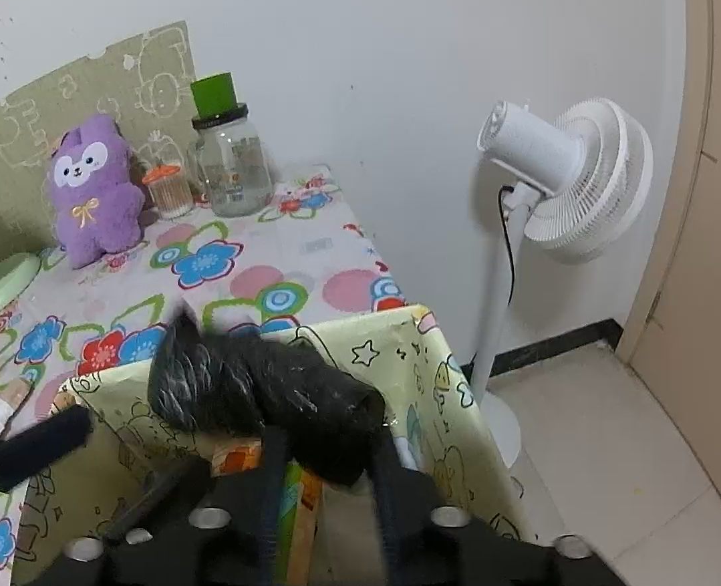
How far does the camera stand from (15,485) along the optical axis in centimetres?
10.0

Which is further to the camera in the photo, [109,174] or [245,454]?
[109,174]

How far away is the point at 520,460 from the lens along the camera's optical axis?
952 mm

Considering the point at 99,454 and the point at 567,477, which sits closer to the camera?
the point at 99,454

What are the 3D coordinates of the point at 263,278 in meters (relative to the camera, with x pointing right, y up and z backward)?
(-0.096, 0.015, -0.401)

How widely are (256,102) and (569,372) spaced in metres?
1.133

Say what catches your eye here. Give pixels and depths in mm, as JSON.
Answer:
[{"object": "white standing fan", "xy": [570, 179], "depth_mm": 555}, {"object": "bin", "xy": [397, 359], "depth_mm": 205}]

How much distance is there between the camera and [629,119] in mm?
484

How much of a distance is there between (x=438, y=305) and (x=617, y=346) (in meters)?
0.743

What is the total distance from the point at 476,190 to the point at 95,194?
2.152ft

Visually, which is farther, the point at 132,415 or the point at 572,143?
the point at 572,143

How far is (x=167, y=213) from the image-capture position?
0.548 meters

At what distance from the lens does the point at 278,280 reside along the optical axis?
39.4 centimetres

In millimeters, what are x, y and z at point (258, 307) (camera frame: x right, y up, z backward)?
(-92, -13, -365)

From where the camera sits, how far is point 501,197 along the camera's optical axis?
62.2 centimetres

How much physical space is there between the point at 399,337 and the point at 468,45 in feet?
2.043

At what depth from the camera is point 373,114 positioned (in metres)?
0.636

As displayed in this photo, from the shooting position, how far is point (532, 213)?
0.635m
